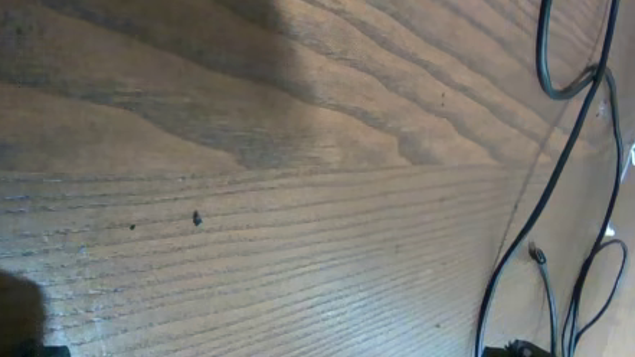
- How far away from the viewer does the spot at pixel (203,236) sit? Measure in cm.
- 12.2 centimeters
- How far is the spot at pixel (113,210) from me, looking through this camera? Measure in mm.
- 101 millimeters
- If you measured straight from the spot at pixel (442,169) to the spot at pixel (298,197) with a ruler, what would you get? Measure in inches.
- 3.8 inches
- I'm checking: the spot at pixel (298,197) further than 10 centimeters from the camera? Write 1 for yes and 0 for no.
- 1
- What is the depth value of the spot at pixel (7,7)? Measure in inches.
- 3.1 inches
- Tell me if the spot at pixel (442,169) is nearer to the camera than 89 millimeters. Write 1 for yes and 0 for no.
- 0
